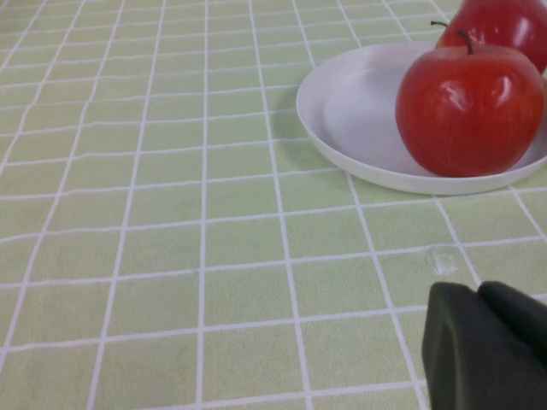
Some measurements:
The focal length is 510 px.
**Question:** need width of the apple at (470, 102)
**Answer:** 81 millimeters

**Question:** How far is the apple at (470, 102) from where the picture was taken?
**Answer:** 284 millimeters

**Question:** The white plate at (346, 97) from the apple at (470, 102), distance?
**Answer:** 140 millimeters

